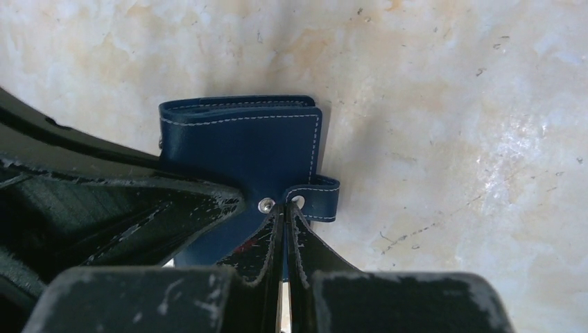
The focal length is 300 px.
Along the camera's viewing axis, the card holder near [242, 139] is 0.136 m out.
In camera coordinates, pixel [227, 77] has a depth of 0.174 m.
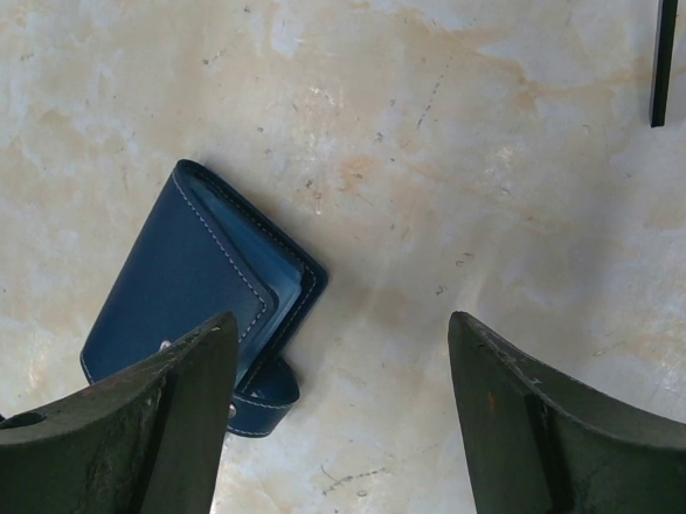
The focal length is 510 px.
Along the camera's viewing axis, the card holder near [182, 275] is 0.185 m out.
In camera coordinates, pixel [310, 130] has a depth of 0.182 m.
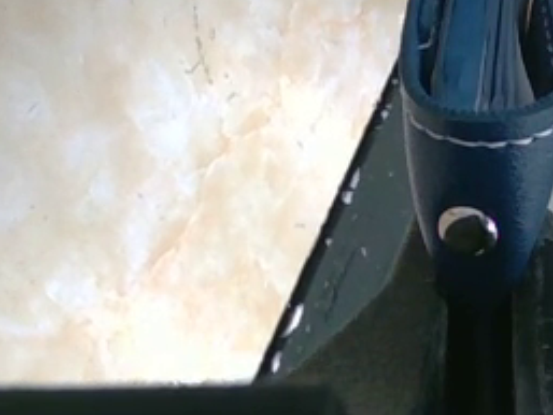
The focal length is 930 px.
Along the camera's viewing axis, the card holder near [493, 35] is 0.114 m out.
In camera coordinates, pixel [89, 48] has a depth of 0.303 m.
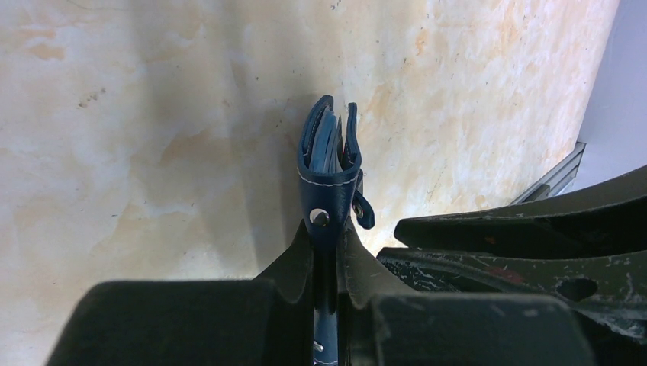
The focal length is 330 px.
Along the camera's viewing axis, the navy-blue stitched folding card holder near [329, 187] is 0.099 m out.
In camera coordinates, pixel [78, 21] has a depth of 0.095 m.
